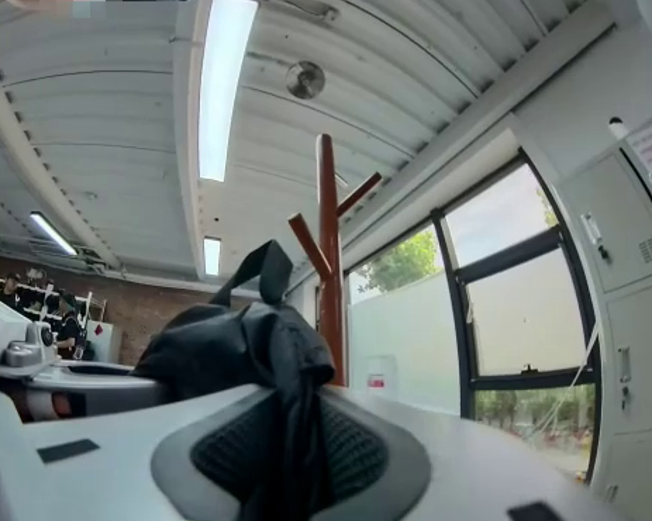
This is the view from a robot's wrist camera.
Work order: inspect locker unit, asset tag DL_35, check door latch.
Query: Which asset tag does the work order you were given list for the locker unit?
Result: The work order lists asset tag DL_35.
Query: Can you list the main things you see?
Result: Black bag, wooden stand, windows, lockers, ceiling lights
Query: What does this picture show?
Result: It shows a black bag in front of a reddish-brown wooden stand, in a room with large windows and a white ceiling.
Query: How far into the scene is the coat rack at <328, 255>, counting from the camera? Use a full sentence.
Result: Looking through the camera, the coat rack at <328, 255> is about 29 cm away.
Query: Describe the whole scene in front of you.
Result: I'm looking up at a white ridged ceiling with long bright lights, with a black bag and a reddish-brown wooden post with pegs in the middle. Dark-framed windows and pale lockers are on the right, with greenery outside. On the left, people can be seen in the background near a brick wall.
